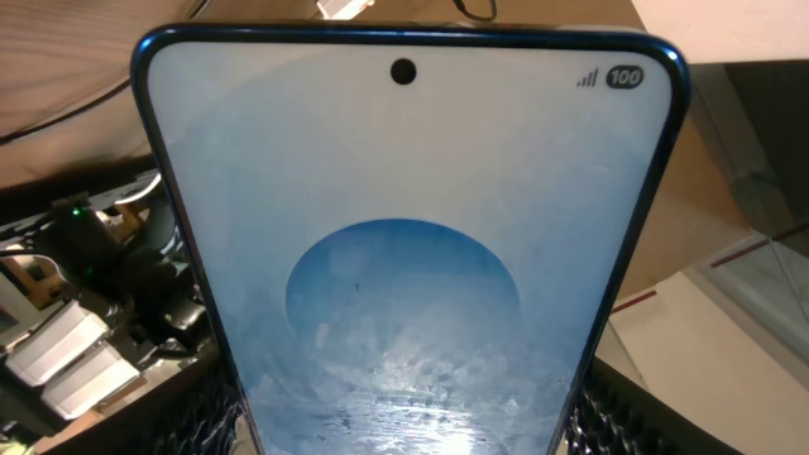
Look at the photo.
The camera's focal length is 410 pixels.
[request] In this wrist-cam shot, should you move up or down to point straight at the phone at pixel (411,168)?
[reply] up
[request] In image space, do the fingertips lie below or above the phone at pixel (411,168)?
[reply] below
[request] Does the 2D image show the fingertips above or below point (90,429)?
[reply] above
